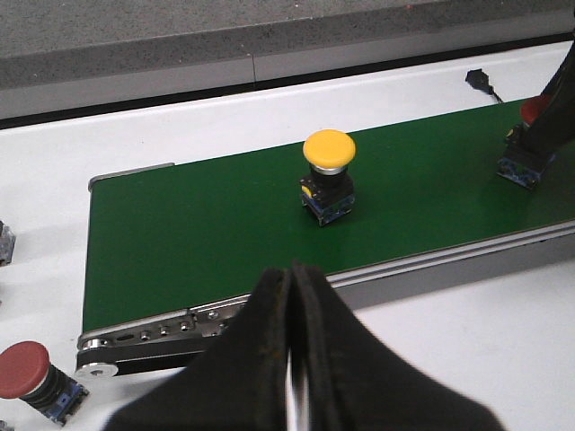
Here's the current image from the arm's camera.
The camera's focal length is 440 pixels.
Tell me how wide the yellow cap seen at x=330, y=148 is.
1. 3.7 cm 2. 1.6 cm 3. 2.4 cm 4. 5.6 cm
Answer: 1
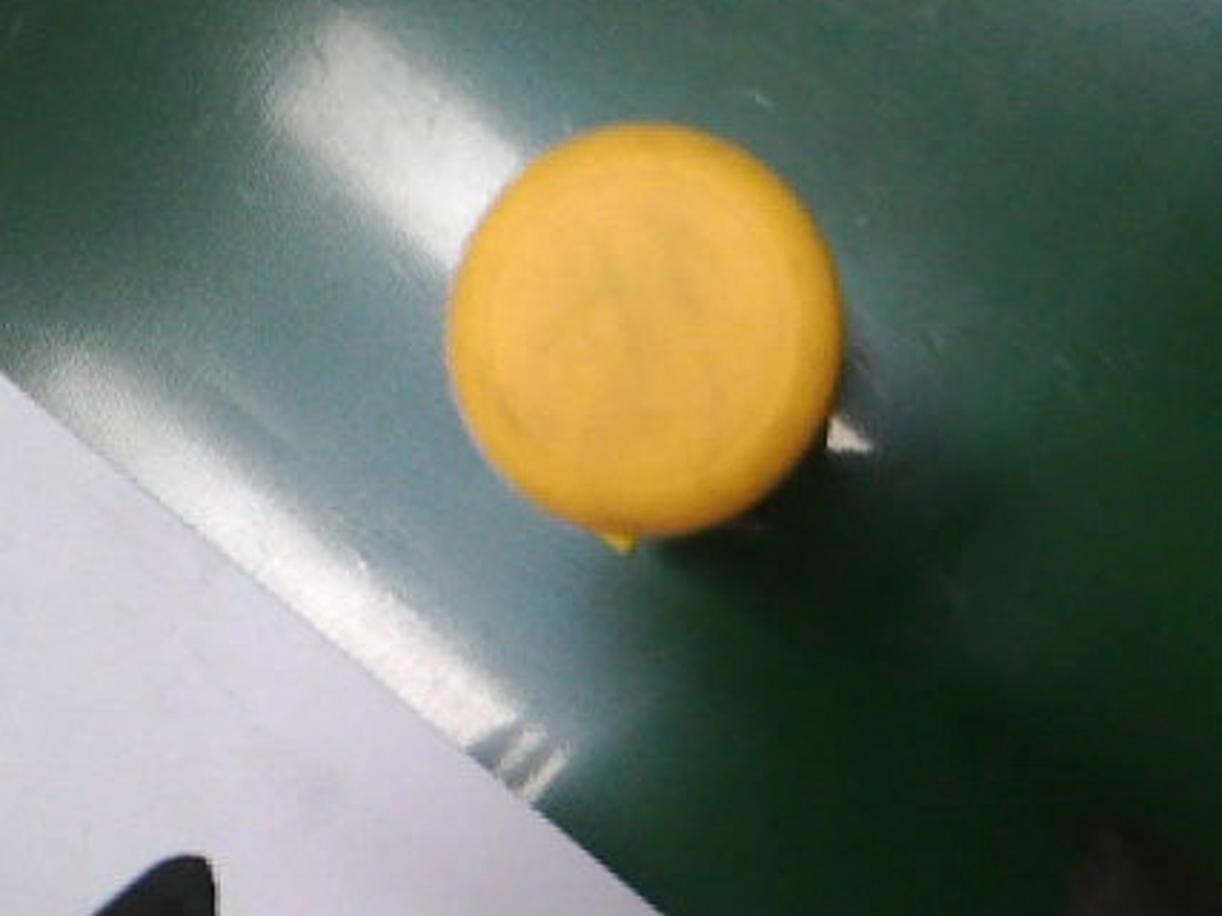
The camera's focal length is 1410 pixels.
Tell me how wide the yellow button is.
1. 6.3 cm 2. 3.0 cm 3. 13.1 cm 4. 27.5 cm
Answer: 2
